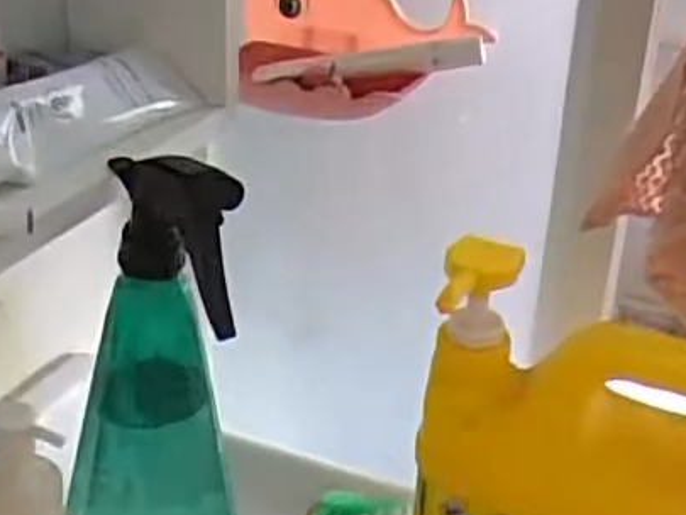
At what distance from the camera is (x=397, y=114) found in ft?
1.914

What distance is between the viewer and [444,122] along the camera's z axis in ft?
1.994

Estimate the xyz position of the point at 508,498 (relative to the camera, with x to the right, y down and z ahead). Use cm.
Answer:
(7.0, 10.0, 43.2)

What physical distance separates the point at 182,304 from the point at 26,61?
0.165 metres

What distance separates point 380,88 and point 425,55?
3.3cm

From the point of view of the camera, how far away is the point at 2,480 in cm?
44.4

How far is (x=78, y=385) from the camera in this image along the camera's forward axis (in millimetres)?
656

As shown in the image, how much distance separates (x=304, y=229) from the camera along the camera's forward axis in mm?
645

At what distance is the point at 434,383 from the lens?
44.0 centimetres

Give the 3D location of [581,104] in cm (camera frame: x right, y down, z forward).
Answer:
(13.9, -9.0, 58.3)

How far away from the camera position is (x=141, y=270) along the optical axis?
47.0 centimetres

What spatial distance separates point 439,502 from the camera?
45.2cm

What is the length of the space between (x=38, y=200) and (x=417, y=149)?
25.2cm

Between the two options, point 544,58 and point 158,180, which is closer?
point 158,180

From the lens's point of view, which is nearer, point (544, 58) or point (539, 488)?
point (539, 488)

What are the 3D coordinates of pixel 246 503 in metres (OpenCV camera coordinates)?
(-0.057, 0.144, 0.608)

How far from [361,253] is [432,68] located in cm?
13.7

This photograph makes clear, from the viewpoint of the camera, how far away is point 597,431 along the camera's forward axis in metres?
0.421

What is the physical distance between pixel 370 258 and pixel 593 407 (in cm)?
26.8

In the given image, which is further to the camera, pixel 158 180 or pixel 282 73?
pixel 282 73

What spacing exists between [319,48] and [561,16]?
0.153 meters
